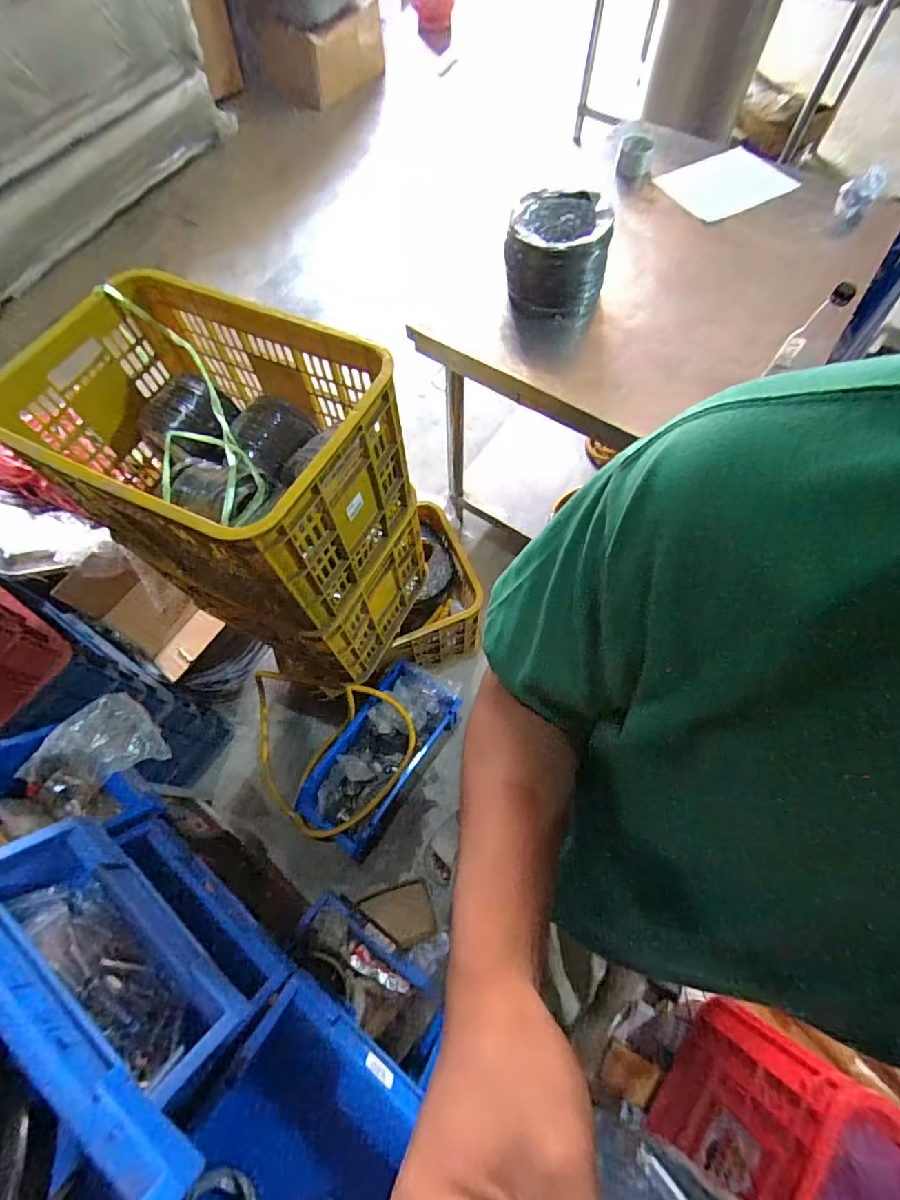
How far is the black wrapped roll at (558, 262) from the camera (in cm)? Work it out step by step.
Edge pixels: (558, 189), (558, 320)
True span: about 26.1 cm
Span in the image = 320 - 189 = 131 px
Focal length: about 500 px
Distance from the camera = focal length * true span / span in the image = 500 * 26.1 / 131 = 99.6 cm
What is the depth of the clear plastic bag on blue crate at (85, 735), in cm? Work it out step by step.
Edge pixels: (15, 775), (153, 721)
True span: about 22.3 cm
Span in the image = sqrt((153 - 15)^2 + (775 - 721)^2) = 148 px
Distance from the camera = focal length * true span / span in the image = 500 * 22.3 / 148 = 75.3 cm
